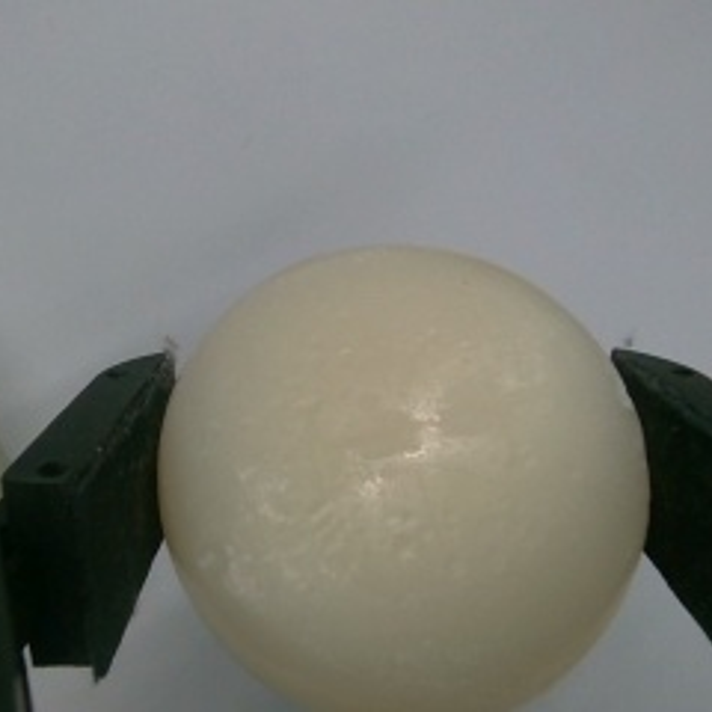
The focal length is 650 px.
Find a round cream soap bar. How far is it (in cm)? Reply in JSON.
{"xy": [404, 470], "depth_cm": 7.2}
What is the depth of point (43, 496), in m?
0.065
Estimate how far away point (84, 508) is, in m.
0.067
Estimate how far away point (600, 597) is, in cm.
7.4
